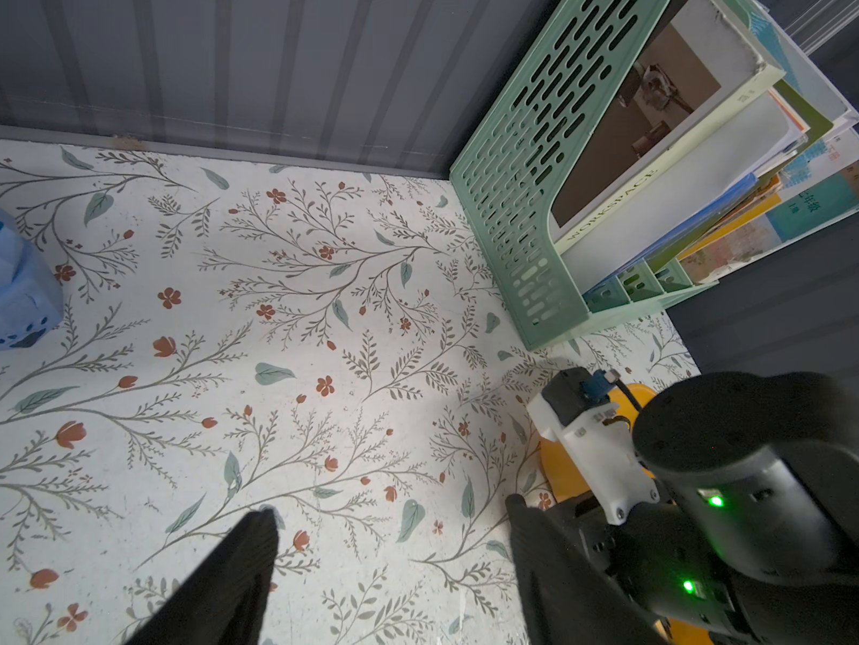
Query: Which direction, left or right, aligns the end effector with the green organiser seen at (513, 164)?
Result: Right
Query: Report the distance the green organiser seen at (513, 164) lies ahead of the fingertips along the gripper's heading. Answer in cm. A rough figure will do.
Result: 37 cm
